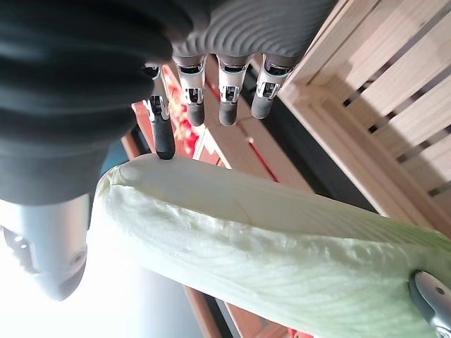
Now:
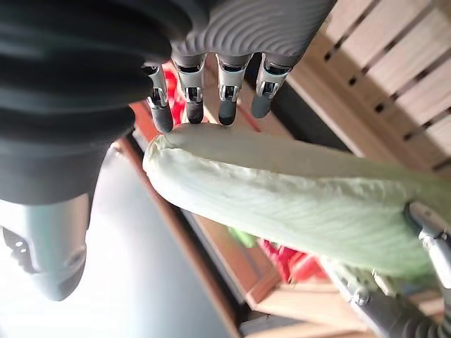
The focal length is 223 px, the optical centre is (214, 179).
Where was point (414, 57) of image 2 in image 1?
[437, 103]
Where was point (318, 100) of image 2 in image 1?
[334, 138]
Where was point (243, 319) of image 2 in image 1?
out of view
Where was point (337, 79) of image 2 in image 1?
[354, 118]
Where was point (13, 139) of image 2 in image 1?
on the gripper
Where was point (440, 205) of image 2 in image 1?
out of view
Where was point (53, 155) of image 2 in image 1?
on the gripper
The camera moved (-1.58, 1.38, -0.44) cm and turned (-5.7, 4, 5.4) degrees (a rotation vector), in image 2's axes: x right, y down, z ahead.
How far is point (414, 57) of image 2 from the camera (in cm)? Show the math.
Match in image 1: (437, 103)
Lens distortion: small
Without the rotation = (437, 103) rotated by (5.7, -4, -5.4) degrees = (408, 63)
Disparity in x = 408 - 414 = -6 px, too small to triangulate
Estimated depth ≈ 40.1 cm
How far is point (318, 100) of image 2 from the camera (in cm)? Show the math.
Match in image 1: (334, 138)
Lens distortion: small
Without the rotation = (334, 138) rotated by (5.7, -4, -5.4) degrees = (312, 106)
Disparity in x = 312 - 318 = -6 px, too small to triangulate
Estimated depth ≈ 47.5 cm
